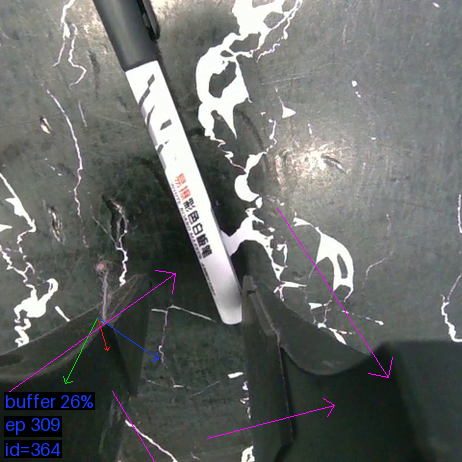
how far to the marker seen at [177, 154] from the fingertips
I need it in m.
0.048 metres
